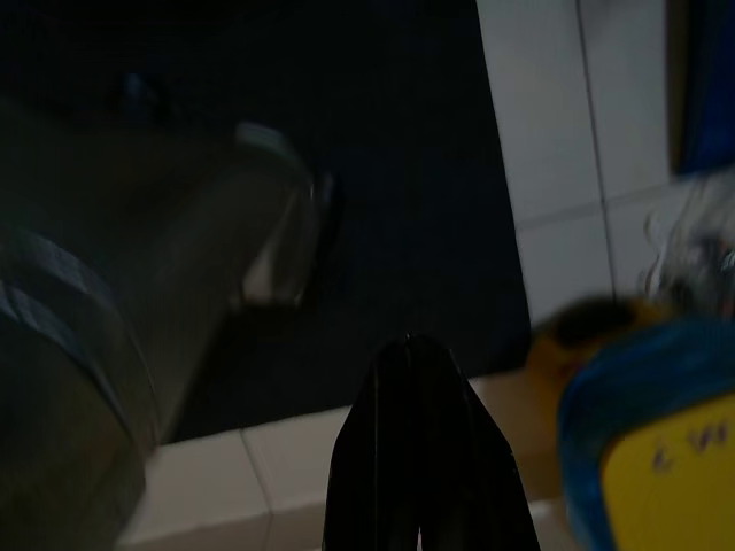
How far off is the blue-and-yellow packet at pixel 656,449 from whoever took this picture? Give it in inches.

Approximately 16.0 inches

What's the range from the camera to the black mat at pixel 391,172? Give it in inches.

Approximately 23.8 inches

Tell me if the point at 207,436 is nearer to the camera than 40 inches. True or false?

True

Guess how far the point at 458,260 is from the lens. Give it in inches.

Approximately 25.2 inches

